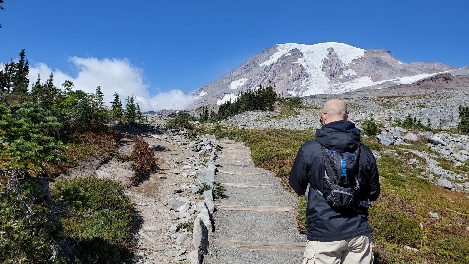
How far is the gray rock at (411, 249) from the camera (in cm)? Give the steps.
Opposite edges: (403, 246), (419, 251)
Real size: about 40.2 cm
Size in the image = sqrt((419 - 403)^2 + (251 - 246)^2) = 17 px
Focal length: about 220 px
Distance = focal length * real size / size in the image = 220 * 40.2 / 17 = 520.2 cm
